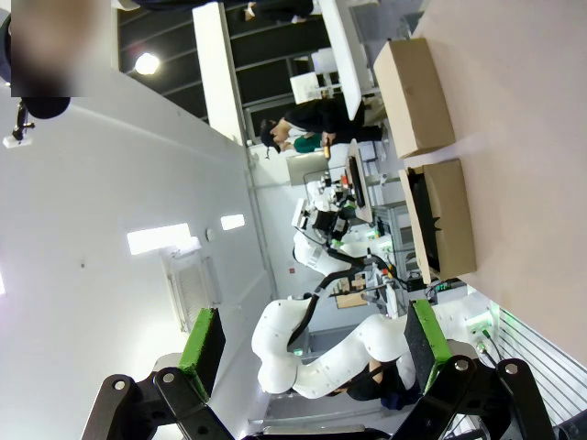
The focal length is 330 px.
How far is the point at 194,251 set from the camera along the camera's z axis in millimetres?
3346

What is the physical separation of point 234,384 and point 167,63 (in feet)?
17.80

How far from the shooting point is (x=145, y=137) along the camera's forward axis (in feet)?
9.03

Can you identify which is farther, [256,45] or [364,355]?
[256,45]

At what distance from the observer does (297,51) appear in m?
5.53

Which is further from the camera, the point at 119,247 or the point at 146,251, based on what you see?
the point at 146,251

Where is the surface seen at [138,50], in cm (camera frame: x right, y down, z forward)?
(-295.3, -336.1, 530.5)

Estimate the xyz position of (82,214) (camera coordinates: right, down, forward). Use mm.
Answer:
(-1334, -74, 1820)

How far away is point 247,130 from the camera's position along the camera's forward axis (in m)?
6.00

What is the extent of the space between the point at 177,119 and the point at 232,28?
3.23m

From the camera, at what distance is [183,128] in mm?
3629

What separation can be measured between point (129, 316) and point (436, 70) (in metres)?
2.30

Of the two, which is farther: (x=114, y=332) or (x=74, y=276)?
(x=114, y=332)

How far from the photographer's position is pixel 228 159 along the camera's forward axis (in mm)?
5170

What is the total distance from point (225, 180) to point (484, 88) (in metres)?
4.61

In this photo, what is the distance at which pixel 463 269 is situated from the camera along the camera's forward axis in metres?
0.64

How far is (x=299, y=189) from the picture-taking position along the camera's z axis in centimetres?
617.6
